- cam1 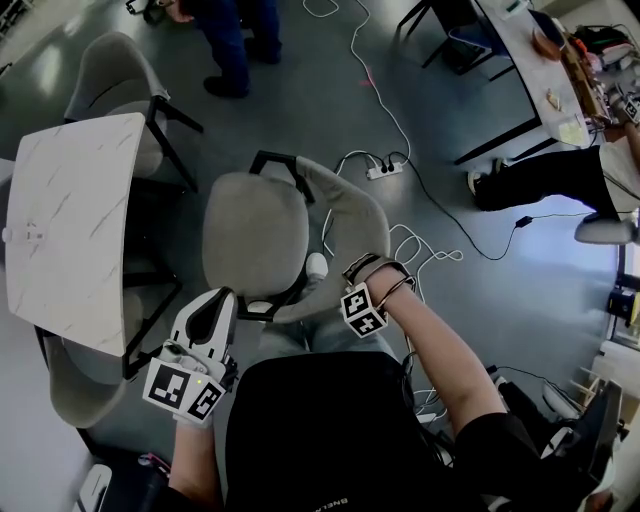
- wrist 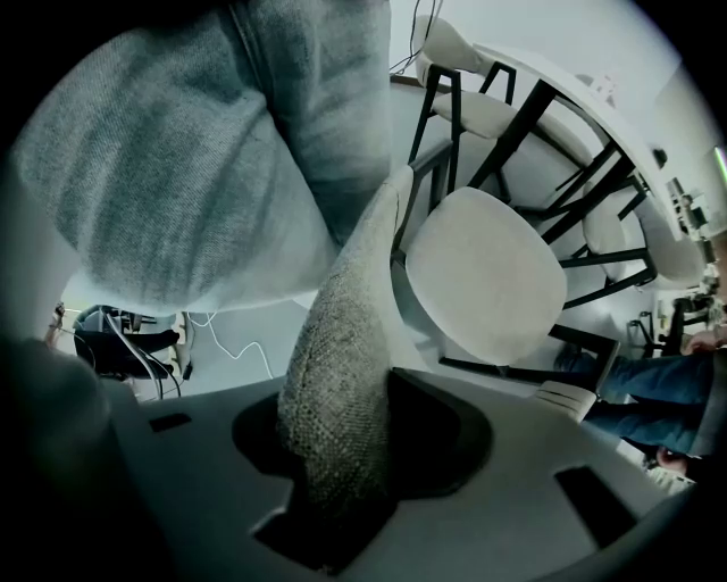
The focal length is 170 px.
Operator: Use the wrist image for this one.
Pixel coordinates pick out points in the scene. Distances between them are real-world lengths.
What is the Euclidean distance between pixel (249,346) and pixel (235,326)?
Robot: approx 146 mm
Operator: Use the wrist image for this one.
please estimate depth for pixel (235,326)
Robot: Depth: 849 mm.
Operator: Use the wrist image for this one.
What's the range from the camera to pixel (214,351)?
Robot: That's 842 mm.
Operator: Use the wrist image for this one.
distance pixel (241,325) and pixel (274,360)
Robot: approx 286 mm
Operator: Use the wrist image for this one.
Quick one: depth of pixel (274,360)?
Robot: The camera is 810 mm from pixel (274,360).
